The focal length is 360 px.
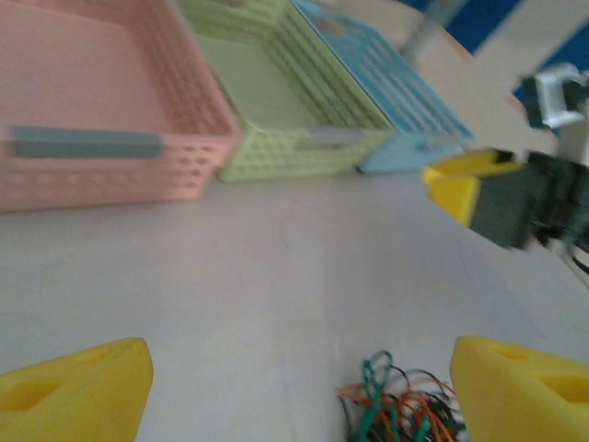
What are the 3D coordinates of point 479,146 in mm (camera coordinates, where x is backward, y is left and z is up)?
(-743, -382, 152)

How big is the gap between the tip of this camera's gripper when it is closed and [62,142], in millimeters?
184

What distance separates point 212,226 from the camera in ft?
1.04

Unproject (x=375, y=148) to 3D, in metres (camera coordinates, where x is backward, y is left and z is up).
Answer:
(-0.448, -0.100, 0.089)

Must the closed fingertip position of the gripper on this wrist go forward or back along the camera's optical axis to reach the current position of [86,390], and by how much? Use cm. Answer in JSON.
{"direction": "back", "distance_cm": 2.5}

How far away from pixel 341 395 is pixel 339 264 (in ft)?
0.41

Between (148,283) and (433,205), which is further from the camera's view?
(433,205)

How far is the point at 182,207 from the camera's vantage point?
0.32 m

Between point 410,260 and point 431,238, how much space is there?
7.0cm

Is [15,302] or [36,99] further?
[36,99]

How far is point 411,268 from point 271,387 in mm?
229

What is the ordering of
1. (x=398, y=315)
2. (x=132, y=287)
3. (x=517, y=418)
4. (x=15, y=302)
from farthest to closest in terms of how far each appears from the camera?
1. (x=398, y=315)
2. (x=132, y=287)
3. (x=15, y=302)
4. (x=517, y=418)

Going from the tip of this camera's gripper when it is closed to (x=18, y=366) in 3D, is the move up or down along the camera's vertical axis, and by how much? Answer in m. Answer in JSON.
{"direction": "down", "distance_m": 0.046}

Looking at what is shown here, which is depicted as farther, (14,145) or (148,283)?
(148,283)

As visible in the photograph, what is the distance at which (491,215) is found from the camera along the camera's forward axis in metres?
0.25

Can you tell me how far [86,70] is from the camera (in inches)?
13.95

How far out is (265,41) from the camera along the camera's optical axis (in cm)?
56.0

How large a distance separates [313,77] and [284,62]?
0.218 ft

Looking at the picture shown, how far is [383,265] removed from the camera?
395 mm

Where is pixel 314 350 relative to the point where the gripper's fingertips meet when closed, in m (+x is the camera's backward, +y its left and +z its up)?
(-0.198, -0.014, -0.070)

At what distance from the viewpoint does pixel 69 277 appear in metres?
0.24

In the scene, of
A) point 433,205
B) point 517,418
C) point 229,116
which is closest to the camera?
point 517,418

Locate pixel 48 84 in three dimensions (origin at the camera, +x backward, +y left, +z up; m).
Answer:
(-0.321, 0.221, 0.122)

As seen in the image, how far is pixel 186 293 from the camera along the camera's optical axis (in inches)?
10.59

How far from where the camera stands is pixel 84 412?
6.8 cm

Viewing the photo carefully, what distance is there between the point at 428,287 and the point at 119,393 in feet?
1.25
